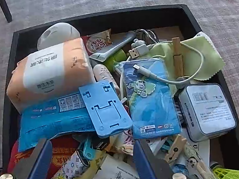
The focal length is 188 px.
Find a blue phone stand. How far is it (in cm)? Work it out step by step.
Location: (105, 108)
Opposite edges: (89, 115), (120, 101)
Apparent size = sqrt((120 - 89)**2 + (115 - 101)**2) = 34 px
Physical size ~ 3.5 cm
Distance from the camera = focal length * physical size / apparent size = 188 * 3.5 / 34 = 19.4 cm
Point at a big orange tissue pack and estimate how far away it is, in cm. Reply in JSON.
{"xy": [50, 72], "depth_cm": 21.3}
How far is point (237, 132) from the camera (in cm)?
18.3
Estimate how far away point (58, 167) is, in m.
0.186
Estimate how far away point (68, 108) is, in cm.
21.5
